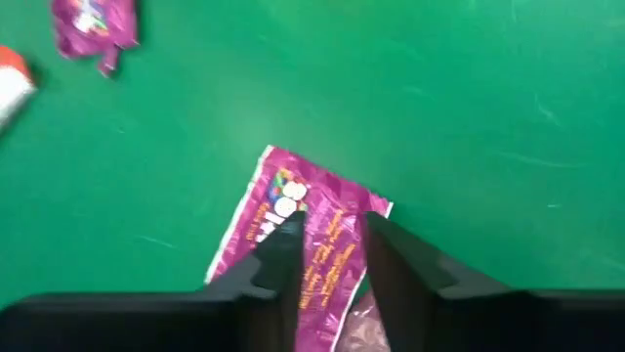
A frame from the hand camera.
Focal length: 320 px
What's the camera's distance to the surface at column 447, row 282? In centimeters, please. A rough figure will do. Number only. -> 6
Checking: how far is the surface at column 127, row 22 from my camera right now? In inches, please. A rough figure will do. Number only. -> 8
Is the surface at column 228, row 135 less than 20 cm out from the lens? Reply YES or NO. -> YES
